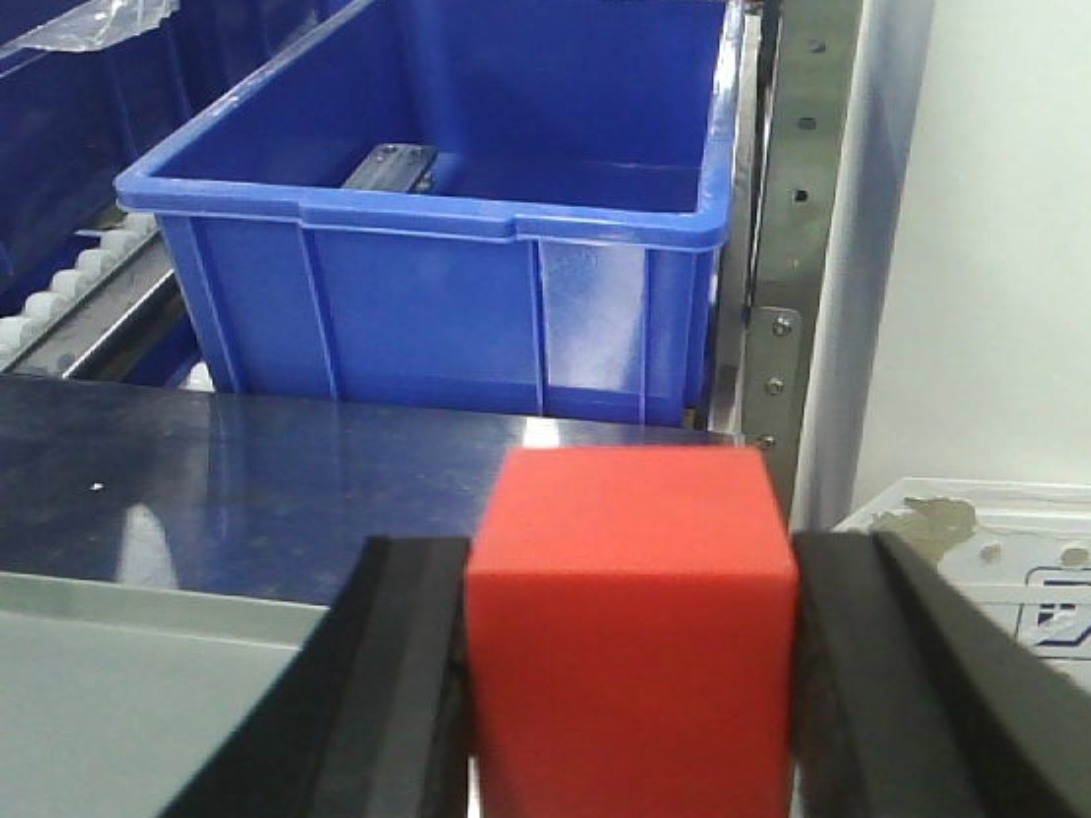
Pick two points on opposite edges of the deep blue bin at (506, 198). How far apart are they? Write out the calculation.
True span ≈ 34.9 cm
Endpoints: (123, 176), (727, 212)
Span in the image = √((727 − 123)² + (212 − 176)²) = 605 px
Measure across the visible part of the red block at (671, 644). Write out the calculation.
True span ≈ 3.1 cm
Endpoints: (470, 644), (791, 644)
Span in the image = 791 − 470 = 321 px
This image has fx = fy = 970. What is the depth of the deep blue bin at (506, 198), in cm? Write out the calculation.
Distance from the camera = focal length × true span ÷ span in the image = 970 × 34.9 ÷ 605 = 56.0 cm
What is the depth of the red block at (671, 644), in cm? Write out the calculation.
Distance from the camera = focal length × true span ÷ span in the image = 970 × 3.1 ÷ 321 = 9.4 cm
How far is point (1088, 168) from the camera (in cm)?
72.7
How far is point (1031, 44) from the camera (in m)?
0.698
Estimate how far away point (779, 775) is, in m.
0.100
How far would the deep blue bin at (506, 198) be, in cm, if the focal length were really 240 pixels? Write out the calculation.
Distance from the camera = focal length × true span ÷ span in the image = 240 × 34.9 ÷ 605 = 13.8 cm
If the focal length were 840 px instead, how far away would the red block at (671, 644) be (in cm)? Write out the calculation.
Distance from the camera = focal length × true span ÷ span in the image = 840 × 3.1 ÷ 321 = 8.1 cm
